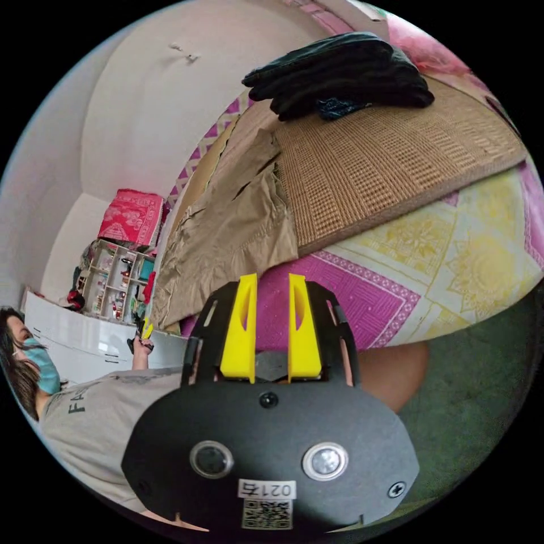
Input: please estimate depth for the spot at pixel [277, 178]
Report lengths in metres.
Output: The spot at pixel [277, 178] sits 0.354m from the camera.
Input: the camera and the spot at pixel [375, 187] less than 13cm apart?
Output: No
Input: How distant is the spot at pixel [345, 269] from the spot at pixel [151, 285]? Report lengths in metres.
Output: The actual distance between the spot at pixel [151, 285] and the spot at pixel [345, 269] is close to 2.659m.
